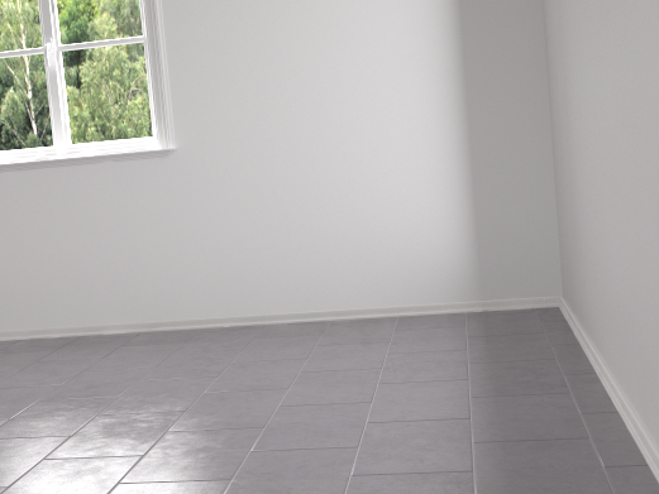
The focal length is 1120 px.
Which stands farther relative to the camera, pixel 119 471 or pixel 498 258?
pixel 498 258

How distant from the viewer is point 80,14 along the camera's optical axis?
5.39 metres

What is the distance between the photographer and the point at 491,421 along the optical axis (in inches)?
127

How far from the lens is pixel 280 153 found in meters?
5.15

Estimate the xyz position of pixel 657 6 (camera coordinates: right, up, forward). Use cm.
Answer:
(65, 48, 228)

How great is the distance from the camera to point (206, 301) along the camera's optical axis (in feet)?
17.3

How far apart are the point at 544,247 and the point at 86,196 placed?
6.98 ft

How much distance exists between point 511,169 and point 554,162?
0.64 feet

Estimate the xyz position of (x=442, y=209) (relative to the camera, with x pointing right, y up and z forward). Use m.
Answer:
(0.50, 0.17, 5.09)

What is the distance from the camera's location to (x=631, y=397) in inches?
122

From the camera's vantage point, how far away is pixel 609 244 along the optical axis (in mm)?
3316

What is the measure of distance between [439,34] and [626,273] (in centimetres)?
227

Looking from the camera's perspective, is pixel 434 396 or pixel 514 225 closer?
pixel 434 396

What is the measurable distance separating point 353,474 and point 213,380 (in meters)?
1.34

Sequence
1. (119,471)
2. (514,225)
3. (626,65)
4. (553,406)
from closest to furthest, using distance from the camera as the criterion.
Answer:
(626,65) → (119,471) → (553,406) → (514,225)

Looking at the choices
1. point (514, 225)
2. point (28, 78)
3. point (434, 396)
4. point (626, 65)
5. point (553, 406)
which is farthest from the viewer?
point (28, 78)

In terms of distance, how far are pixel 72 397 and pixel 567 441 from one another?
6.02ft

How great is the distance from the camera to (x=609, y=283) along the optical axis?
3.39m

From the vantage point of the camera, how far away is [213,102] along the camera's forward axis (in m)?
5.16

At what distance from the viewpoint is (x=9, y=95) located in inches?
216

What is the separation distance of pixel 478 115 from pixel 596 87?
1.72 meters

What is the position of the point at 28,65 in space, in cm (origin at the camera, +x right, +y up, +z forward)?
(-149, 90, 545)

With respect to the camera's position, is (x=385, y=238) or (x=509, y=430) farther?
(x=385, y=238)
